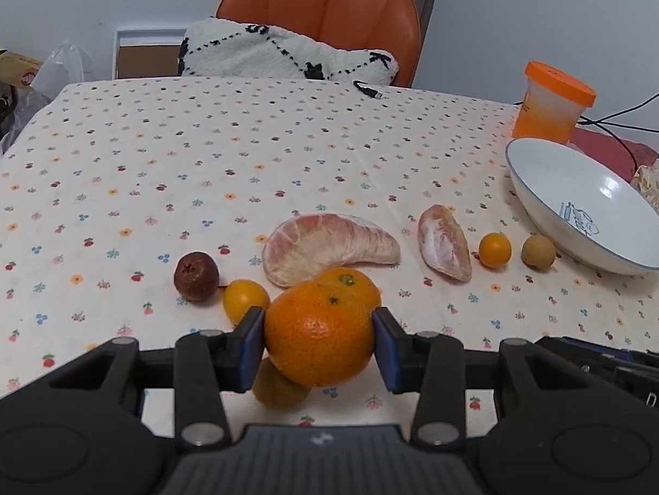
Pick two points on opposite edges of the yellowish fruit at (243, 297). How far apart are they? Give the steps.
Real span ≈ 2.2 cm
Endpoints: (224, 307), (264, 287)
Span in pixels = √((264 - 224)² + (307 - 287)²) = 45 px
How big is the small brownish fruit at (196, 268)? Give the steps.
Real span ≈ 2.6 cm
Endpoints: (196, 251), (196, 301)
Span in pixels = 301 - 251 = 50 px
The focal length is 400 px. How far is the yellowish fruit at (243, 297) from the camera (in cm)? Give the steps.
Distance from the camera = focal length · real span / span in pixels = 400 · 2.2 / 45 = 19.6 cm
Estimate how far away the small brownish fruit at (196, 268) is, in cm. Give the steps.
Distance from the camera = focal length · real span / span in pixels = 400 · 2.6 / 50 = 20.8 cm
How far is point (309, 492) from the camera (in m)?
0.047
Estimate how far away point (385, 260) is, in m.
0.247
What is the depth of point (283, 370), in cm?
13.2
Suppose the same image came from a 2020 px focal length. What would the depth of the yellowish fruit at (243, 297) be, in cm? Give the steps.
Distance from the camera = focal length · real span / span in pixels = 2020 · 2.2 / 45 = 98.8 cm
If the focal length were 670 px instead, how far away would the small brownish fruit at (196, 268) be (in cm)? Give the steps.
Distance from the camera = focal length · real span / span in pixels = 670 · 2.6 / 50 = 34.8 cm
